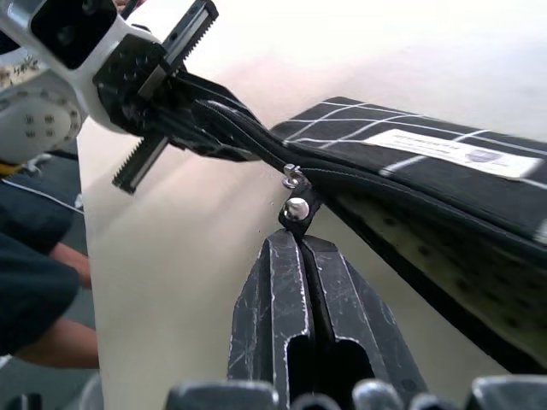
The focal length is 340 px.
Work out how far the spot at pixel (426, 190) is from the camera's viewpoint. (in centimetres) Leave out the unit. 9
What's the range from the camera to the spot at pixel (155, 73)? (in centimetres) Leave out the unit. 18
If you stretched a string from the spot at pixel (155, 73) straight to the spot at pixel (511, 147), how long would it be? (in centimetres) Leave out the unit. 17
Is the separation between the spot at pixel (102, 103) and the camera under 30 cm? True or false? True
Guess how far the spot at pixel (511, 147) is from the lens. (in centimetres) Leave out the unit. 12
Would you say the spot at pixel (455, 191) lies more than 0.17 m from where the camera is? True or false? False
